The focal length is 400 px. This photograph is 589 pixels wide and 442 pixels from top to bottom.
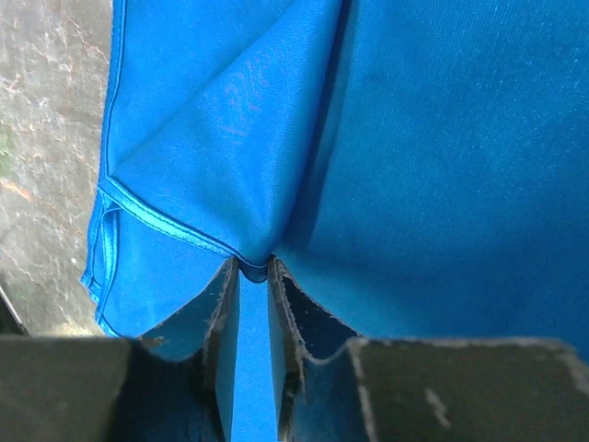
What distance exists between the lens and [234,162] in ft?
0.47

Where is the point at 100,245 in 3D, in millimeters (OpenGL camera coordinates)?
(-123, -16, -242)

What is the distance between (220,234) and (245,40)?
7.3 centimetres

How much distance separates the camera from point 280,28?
0.13 m

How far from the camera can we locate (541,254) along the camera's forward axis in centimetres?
10.7

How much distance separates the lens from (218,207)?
0.15 meters

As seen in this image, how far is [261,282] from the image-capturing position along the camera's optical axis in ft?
0.55

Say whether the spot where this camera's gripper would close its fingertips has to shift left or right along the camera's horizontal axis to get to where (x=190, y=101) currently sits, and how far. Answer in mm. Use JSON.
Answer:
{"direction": "left", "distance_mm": 27}

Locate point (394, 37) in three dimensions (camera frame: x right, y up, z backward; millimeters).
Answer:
(28, 52, -116)

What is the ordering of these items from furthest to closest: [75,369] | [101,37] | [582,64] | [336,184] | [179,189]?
[101,37], [179,189], [336,184], [582,64], [75,369]

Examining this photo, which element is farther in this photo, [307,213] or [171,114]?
[171,114]

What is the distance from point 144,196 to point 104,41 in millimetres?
101

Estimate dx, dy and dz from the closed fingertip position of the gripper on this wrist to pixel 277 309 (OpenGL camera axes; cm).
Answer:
(1.1, -0.5, 5.1)

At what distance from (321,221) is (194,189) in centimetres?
5.1

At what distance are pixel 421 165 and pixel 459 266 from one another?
31mm

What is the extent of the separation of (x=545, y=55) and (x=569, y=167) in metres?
0.03

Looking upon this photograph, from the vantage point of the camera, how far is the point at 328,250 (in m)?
0.14

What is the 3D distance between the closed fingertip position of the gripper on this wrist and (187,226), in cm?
3.2

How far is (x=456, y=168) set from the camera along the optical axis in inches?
4.50

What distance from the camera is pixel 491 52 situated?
104mm

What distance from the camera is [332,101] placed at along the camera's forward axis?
0.13 m

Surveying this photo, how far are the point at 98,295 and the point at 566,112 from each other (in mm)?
258

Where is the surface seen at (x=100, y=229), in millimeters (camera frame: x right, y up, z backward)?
(-121, -6, -239)

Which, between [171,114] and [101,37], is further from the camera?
[101,37]

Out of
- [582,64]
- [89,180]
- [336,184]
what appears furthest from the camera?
[89,180]

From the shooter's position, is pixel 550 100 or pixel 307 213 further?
pixel 307 213

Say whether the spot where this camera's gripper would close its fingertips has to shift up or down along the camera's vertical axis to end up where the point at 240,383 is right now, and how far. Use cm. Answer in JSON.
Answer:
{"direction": "down", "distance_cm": 5.9}
